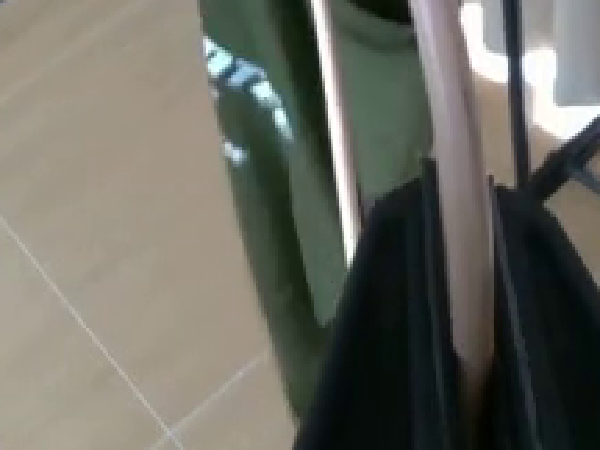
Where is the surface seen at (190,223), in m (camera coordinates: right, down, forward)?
(-0.175, -0.002, 1.537)

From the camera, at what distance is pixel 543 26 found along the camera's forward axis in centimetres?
138.4

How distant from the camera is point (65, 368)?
1.464m

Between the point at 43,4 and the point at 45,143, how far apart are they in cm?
40.0

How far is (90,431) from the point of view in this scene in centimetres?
138.2

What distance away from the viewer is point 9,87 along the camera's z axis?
188.4 cm

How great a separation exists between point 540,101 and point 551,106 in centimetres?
2.5

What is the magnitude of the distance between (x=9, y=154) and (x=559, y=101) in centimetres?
102.7

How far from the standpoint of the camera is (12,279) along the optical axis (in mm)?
1601

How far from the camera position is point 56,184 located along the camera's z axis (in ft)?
5.546

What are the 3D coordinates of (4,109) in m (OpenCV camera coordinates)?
(-0.572, -0.226, 1.857)

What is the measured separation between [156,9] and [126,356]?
0.768m

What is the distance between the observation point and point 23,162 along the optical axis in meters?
1.753

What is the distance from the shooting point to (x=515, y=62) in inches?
43.21

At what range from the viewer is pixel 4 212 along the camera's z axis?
5.574ft

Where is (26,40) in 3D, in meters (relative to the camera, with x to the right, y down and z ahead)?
(-0.556, -0.382, 1.952)
